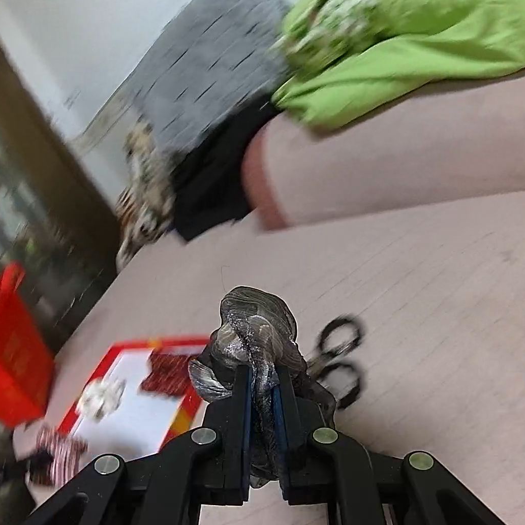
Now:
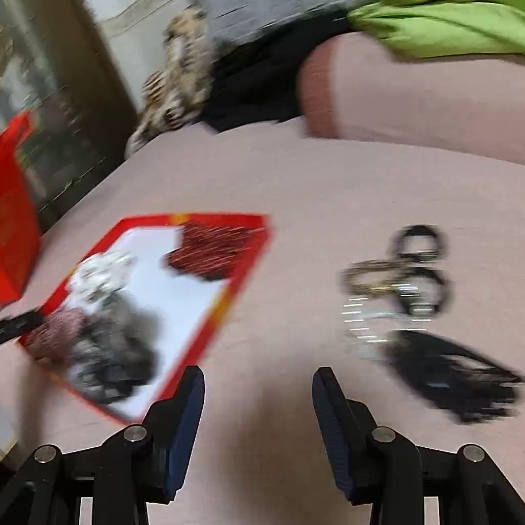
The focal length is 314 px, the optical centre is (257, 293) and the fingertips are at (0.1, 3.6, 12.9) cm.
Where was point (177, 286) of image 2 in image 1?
[153, 404]
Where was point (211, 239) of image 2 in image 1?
[172, 365]
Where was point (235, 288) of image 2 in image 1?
[193, 403]
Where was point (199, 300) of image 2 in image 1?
[168, 416]
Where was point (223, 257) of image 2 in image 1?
[182, 379]
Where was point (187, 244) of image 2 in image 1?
[155, 371]
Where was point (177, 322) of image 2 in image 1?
[153, 438]
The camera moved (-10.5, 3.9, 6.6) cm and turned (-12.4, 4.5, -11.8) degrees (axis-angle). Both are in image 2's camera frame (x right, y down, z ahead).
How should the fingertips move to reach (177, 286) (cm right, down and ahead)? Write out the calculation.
Same point in image 1: (153, 404)
Lens distortion: too large to triangulate
Depth ≈ 34.1 cm
Right of the camera ≈ -8.9 cm
Down from the camera ≈ -0.8 cm
Offset = (right, down, depth) − fingertips = (-8.9, -0.8, 34.1) − (0.1, 3.6, 12.9) = (-9.0, -4.4, 21.2) cm
Is that point where the fingertips would close? no
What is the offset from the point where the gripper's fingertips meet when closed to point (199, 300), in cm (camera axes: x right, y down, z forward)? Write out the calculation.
Same point in image 1: (168, 416)
Lens distortion: too large to triangulate
Depth ≈ 31.6 cm
Right of the camera = (x − centre x) × depth ÷ focal length = (199 − 257) × 31.6 ÷ 314 = -5.8 cm
Down from the camera = (y − centre y) × depth ÷ focal length = (300 − 293) × 31.6 ÷ 314 = 0.7 cm
Offset = (right, down, depth) − fingertips = (-5.8, 0.7, 31.6) − (0.1, 3.6, 12.9) = (-5.9, -2.9, 18.7) cm
Is that point where the fingertips would close? no
